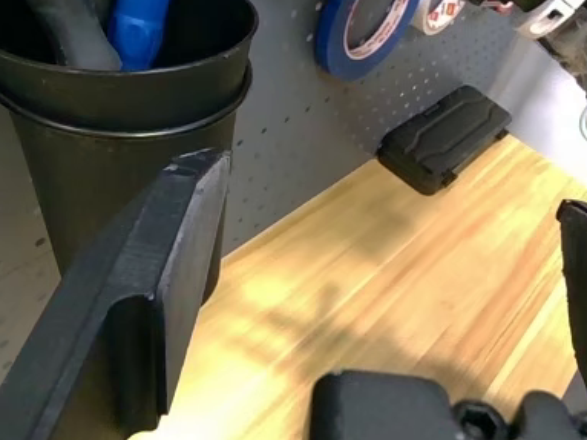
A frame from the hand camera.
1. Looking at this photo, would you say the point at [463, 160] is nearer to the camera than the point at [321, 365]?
No.
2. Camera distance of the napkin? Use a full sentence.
No napkin in view, so I can't say.
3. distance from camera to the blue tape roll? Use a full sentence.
The blue tape roll sits 0.427 metres from the camera.
